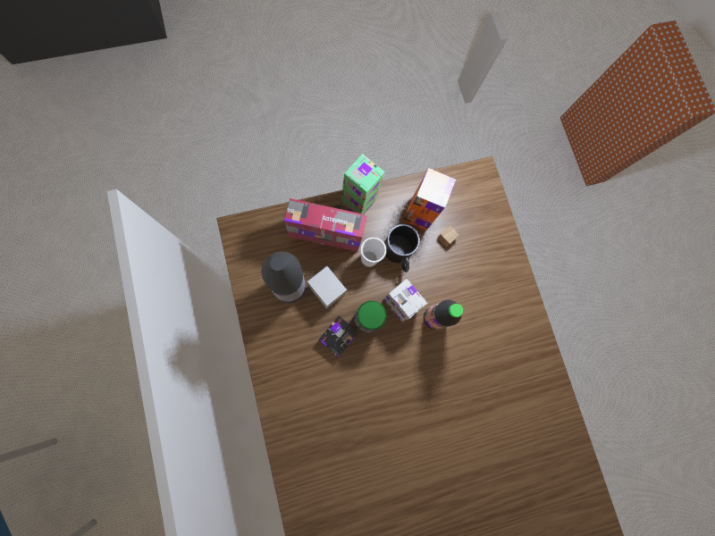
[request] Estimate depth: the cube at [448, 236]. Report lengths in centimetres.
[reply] 119.9 centimeters
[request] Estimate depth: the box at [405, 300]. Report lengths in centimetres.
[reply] 107.8 centimeters
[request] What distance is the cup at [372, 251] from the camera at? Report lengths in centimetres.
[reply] 120.3 centimeters
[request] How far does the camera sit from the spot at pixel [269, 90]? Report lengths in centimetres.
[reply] 225.6 centimeters
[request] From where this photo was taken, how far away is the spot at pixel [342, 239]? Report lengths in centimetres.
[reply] 112.0 centimeters
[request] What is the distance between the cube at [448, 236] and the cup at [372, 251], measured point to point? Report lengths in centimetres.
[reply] 21.6 centimeters
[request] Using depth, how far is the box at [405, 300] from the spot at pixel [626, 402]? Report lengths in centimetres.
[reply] 163.7 centimeters
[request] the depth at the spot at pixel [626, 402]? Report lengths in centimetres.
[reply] 206.8 centimeters
